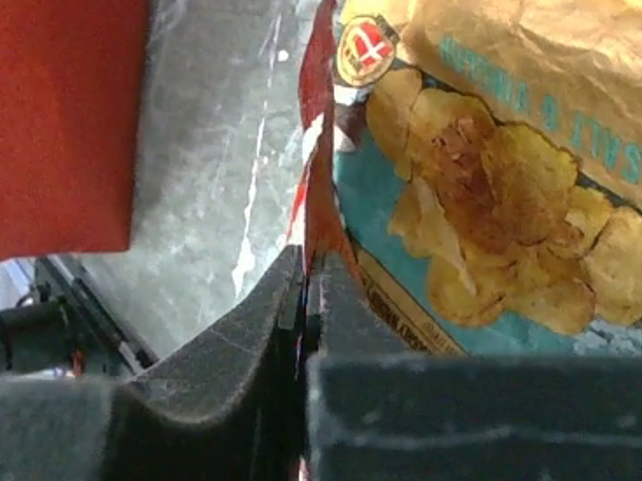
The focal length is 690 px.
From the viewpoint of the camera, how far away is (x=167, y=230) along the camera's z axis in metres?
0.498

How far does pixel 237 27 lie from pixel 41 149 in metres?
0.146

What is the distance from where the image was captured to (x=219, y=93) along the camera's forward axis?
0.422m

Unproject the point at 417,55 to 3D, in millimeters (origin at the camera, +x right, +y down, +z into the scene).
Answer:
(37, -71, 255)

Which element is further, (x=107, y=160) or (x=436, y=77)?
(x=107, y=160)

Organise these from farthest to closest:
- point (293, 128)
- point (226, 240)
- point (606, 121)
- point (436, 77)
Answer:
point (226, 240), point (293, 128), point (436, 77), point (606, 121)

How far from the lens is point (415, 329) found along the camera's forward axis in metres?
0.260

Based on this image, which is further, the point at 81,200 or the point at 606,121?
the point at 81,200

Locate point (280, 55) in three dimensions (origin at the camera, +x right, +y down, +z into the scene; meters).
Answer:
(-0.022, -0.101, 0.369)

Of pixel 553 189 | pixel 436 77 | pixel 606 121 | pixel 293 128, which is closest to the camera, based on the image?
pixel 606 121

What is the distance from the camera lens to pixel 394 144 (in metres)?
0.265

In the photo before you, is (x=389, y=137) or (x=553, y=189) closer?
(x=553, y=189)

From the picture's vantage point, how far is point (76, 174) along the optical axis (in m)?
0.459

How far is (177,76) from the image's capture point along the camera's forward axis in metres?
0.461

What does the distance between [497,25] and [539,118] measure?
3.3 cm

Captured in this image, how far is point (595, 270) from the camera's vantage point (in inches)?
8.07

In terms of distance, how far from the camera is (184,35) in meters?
0.448

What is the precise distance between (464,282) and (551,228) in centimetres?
4.1

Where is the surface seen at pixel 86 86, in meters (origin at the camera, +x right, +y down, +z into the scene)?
(-0.151, -0.100, 0.439)

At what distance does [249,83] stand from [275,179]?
60 mm

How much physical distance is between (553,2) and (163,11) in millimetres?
336

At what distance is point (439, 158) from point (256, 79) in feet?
0.559

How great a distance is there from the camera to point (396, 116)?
26.3 cm
